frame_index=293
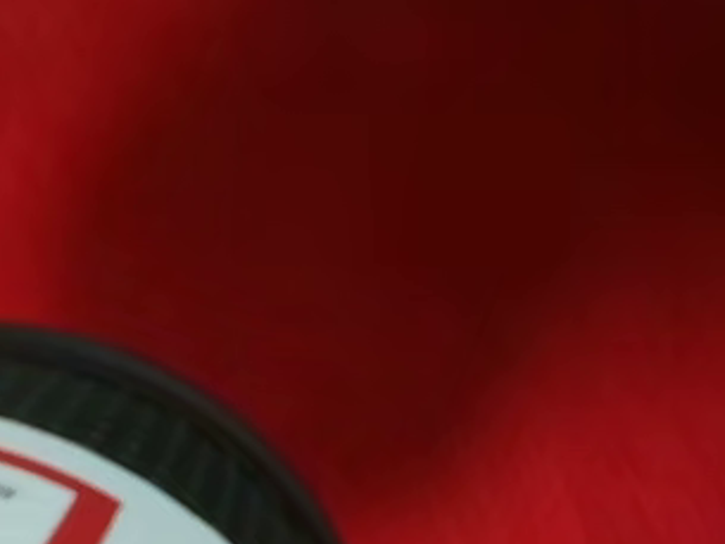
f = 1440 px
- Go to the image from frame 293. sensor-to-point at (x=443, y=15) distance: 234 millimeters
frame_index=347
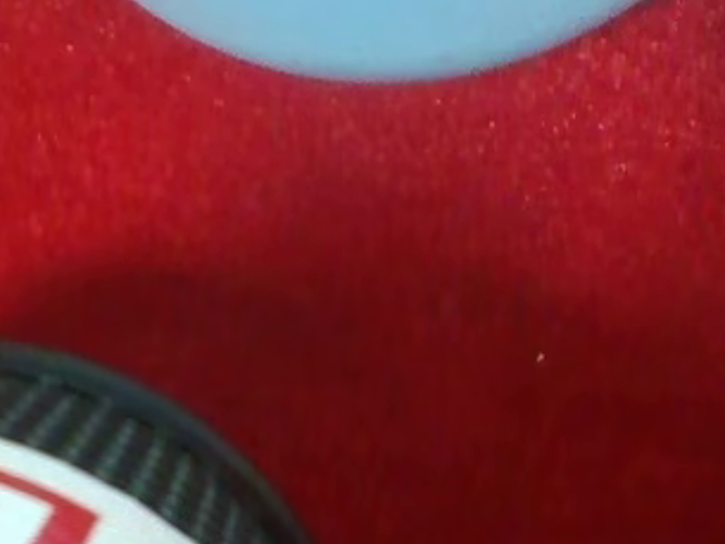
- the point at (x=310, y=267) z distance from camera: 192 millimeters
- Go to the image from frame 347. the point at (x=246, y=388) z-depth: 188 millimeters
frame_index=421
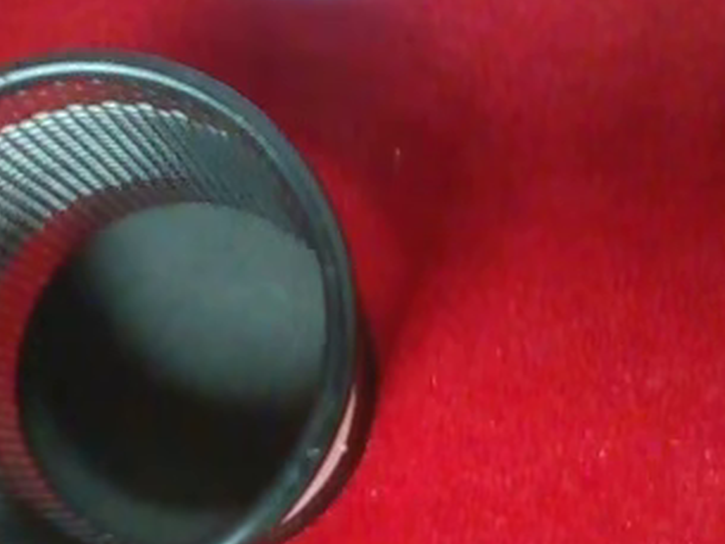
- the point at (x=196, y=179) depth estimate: 299 millimeters
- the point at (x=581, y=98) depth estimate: 331 millimeters
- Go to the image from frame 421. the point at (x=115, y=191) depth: 299 millimeters
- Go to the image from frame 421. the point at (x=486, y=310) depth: 328 millimeters
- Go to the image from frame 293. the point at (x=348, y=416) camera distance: 237 millimeters
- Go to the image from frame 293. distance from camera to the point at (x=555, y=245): 234 millimeters
